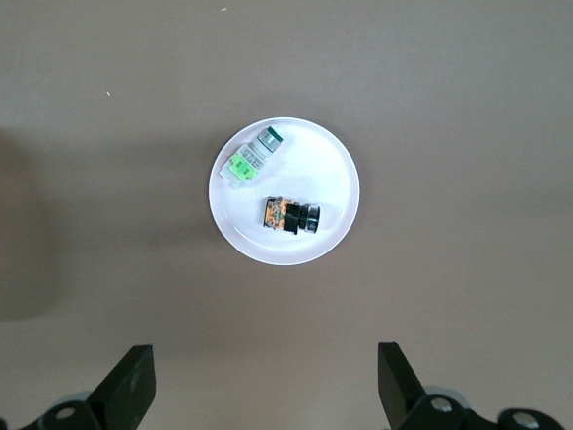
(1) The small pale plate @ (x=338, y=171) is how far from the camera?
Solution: ~47.1 centimetres
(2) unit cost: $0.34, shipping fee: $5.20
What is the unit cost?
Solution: $0.34
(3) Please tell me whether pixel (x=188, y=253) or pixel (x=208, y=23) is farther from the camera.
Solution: pixel (x=188, y=253)
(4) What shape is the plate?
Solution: The plate is round.
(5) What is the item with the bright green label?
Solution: a small bottle
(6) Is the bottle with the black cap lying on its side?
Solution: Yes, the bottle with the black cap is lying on its side.
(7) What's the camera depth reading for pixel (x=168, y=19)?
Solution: ~43.0 centimetres
